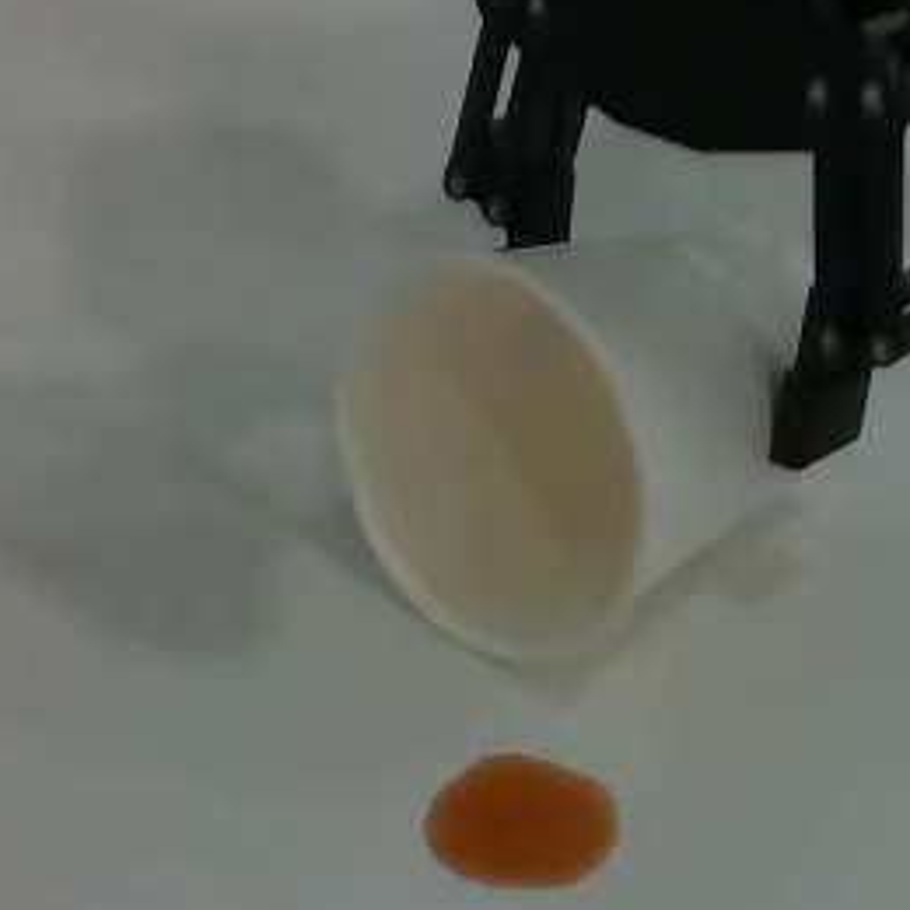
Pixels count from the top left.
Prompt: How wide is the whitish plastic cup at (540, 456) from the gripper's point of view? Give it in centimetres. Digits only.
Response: 7.8

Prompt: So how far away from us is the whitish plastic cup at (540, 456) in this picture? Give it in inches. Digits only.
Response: 15.1

